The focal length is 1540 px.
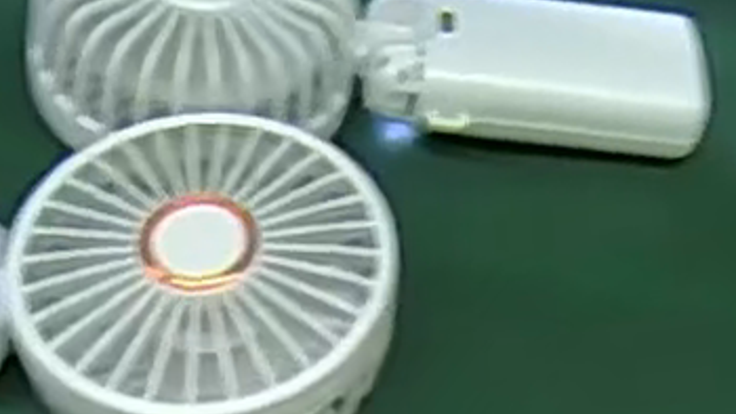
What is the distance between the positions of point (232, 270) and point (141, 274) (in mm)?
21

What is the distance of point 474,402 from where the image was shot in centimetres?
38.6

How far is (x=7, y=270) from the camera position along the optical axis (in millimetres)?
356

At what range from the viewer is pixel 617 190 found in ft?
1.42

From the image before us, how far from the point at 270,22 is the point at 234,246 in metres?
0.08

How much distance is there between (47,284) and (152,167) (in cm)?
4.0

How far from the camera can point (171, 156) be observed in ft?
1.22

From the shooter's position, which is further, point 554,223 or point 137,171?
point 554,223

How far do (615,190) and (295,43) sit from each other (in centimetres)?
10.1

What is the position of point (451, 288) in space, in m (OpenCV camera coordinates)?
(0.022, 0.022, 0.405)

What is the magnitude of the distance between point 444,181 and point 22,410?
0.433 ft

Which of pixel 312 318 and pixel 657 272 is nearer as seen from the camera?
pixel 312 318

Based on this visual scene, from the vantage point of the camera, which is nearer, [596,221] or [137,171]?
[137,171]

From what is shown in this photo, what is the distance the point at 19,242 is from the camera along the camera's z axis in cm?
36.0

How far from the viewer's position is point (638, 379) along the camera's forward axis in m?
0.40

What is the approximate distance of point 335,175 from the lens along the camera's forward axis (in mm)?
370

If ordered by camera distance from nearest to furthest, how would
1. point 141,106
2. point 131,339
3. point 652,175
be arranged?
point 131,339 < point 141,106 < point 652,175

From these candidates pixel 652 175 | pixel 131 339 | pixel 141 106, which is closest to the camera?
pixel 131 339

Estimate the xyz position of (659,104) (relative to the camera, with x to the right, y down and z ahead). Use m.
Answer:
(0.080, -0.028, 0.423)

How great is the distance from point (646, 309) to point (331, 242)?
10.0 cm

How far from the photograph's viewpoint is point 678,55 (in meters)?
0.43

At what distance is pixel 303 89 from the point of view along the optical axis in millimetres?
404

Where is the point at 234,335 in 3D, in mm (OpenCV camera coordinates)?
(-30, 28, 340)
